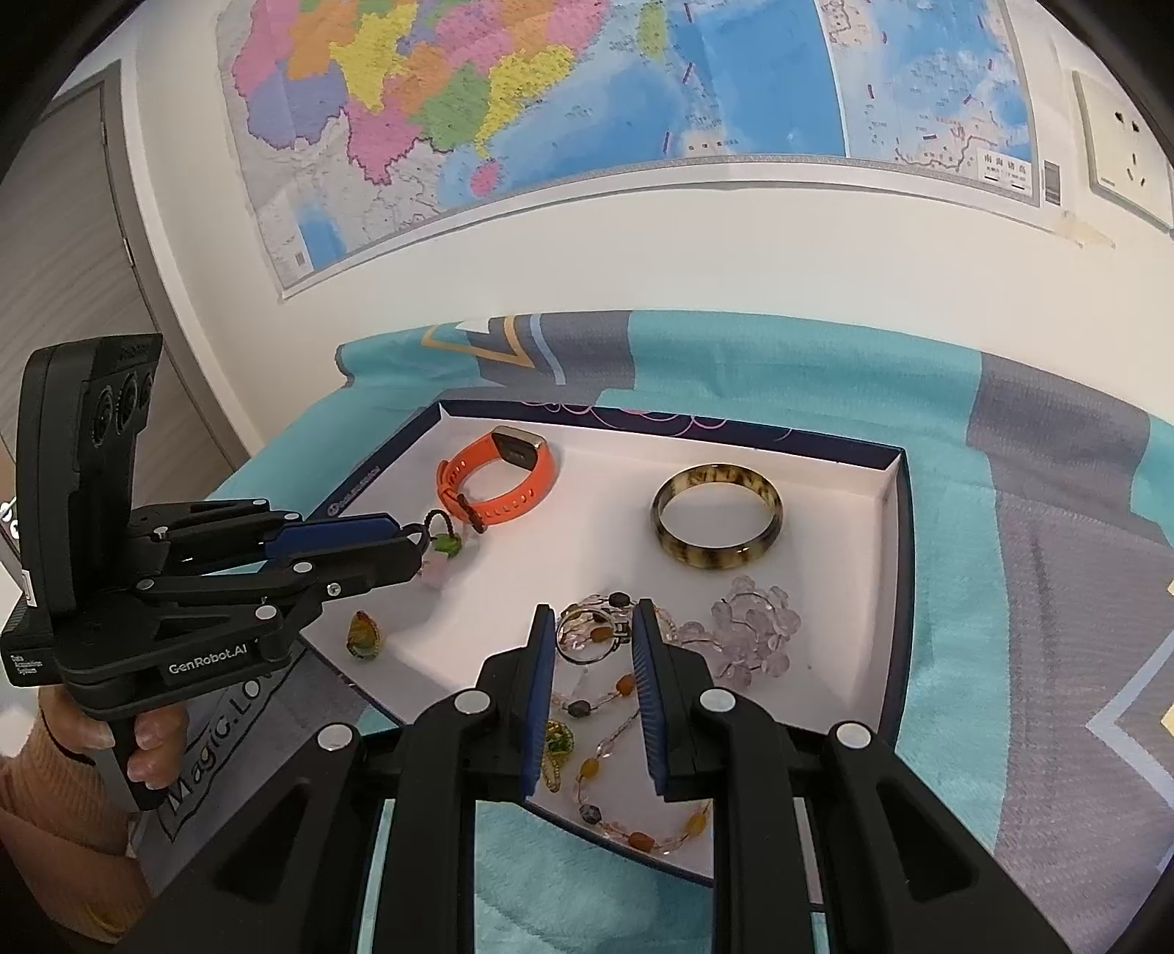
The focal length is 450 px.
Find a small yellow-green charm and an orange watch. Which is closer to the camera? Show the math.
Small yellow-green charm: pixel (365, 641), depth ≈ 18.7 cm
Orange watch: pixel (511, 445), depth ≈ 26.1 cm
Compare the depths: 18.7 < 26.1
Answer: small yellow-green charm
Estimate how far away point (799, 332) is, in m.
0.259
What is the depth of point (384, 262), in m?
0.415
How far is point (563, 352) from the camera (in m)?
0.360
